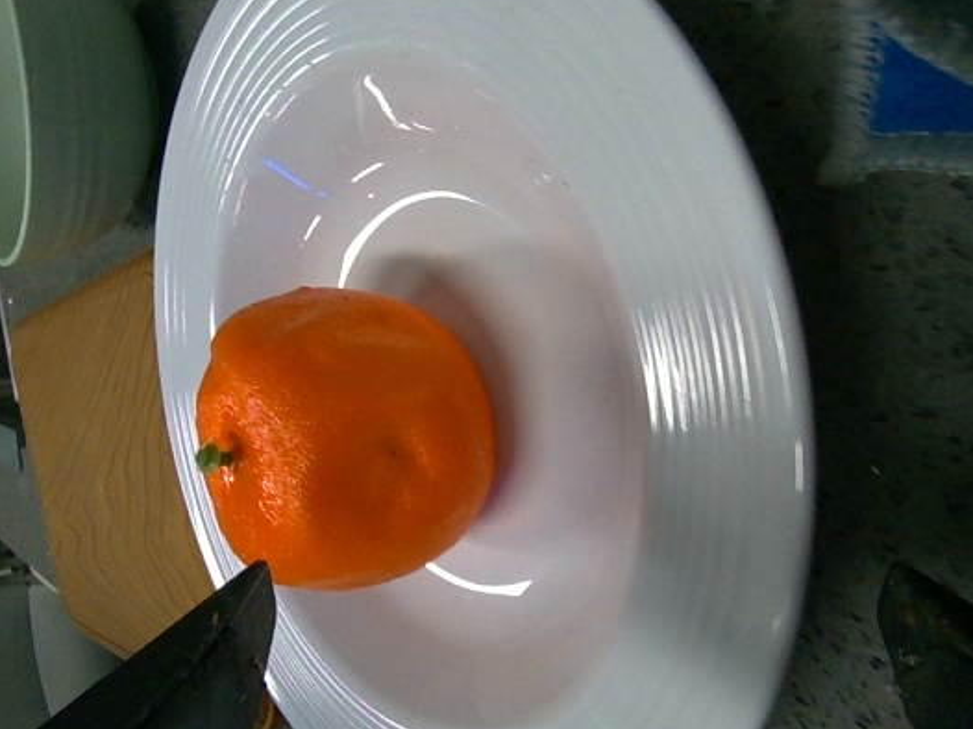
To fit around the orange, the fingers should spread 2.6 inches.
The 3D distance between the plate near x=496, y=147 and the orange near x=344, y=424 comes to 2.5 inches.
